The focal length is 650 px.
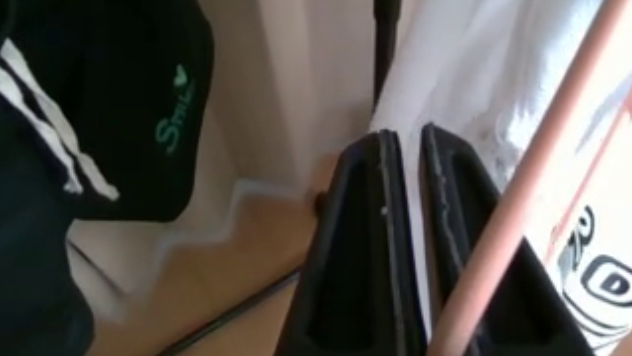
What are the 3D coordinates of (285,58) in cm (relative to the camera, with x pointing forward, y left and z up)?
(100.8, 4.5, 18.5)

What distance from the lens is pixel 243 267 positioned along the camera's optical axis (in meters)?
1.326

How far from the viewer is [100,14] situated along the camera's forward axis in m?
0.479

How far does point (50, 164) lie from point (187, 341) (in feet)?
2.849

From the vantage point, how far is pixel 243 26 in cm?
93.7

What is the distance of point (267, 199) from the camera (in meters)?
1.404

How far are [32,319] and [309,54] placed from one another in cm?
63.4

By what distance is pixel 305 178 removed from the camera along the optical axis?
4.342ft

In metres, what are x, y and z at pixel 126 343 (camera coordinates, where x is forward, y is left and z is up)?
(1.261, 0.362, -0.318)

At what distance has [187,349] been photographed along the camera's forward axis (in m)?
1.248

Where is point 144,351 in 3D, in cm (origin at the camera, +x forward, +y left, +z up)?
(124.8, 32.4, -33.0)

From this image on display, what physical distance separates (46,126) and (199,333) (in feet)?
2.956

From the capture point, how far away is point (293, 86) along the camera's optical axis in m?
1.069

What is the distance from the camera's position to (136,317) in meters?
1.288

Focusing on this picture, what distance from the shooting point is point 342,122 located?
47.07 inches
